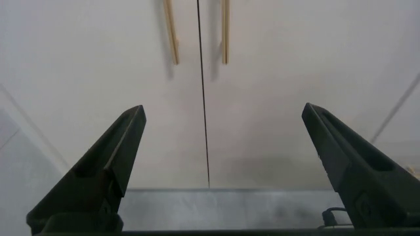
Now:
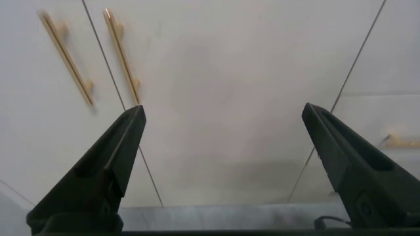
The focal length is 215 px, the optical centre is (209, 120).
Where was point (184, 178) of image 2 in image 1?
[241, 156]
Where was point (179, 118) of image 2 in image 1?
[261, 82]
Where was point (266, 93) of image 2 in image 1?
[361, 53]
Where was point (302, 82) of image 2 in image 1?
[403, 39]
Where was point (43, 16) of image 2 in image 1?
out of view
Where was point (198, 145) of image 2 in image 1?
[270, 115]
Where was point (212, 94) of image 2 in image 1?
[305, 52]
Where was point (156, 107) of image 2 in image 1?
[242, 68]
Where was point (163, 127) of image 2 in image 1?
[241, 92]
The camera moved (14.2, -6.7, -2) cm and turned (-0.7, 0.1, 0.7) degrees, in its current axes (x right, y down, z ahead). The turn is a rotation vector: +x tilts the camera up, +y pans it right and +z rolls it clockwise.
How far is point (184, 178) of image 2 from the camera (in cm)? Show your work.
Same point in image 1: (241, 156)
Lens distortion: small
With the camera's turn undone = (241, 156) rotated by (0.7, -0.1, -0.7) degrees = (241, 153)
Parallax in x = 241 - 184 = 57 px
Pixels from centre = 241 - 209 = 32 px
Depth = (focal length × move right - pixels from centre × move ahead) / parallax = (215 × 14.2 - 32 × (-2)) / 57 = (3053 - (-64)) / 57 = 3117 / 57 = 54.7 cm
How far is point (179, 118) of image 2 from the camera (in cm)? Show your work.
Same point in image 1: (261, 82)
Lens distortion: small
With the camera's turn undone = (261, 82) rotated by (0.7, -0.1, -0.7) degrees = (260, 79)
Parallax in x = 260 - 179 = 81 px
Pixels from centre = 260 - 209 = 51 px
Depth = (focal length × move right - pixels from centre × move ahead) / parallax = (215 × 14.2 - 51 × (-2)) / 81 = (3053 - (-102)) / 81 = 3155 / 81 = 39.0 cm
